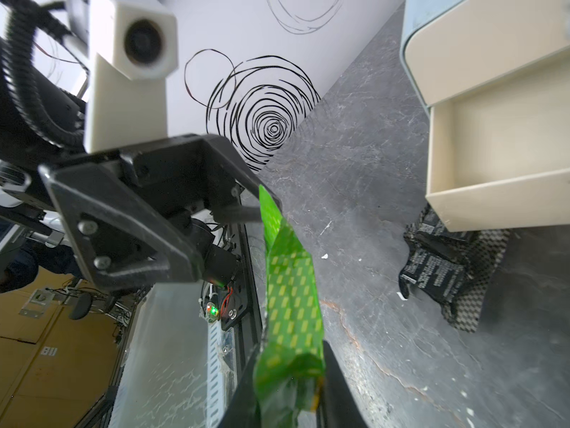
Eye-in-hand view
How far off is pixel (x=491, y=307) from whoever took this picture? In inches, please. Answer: 7 in from the camera.
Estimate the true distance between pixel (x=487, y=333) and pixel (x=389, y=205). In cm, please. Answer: The distance is about 15 cm.
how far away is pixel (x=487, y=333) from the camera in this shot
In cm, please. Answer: It's about 18 cm away.
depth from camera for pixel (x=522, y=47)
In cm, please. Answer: Roughly 13 cm from the viewpoint.
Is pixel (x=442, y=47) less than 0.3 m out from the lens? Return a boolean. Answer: true
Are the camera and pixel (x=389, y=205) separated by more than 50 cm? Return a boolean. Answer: false
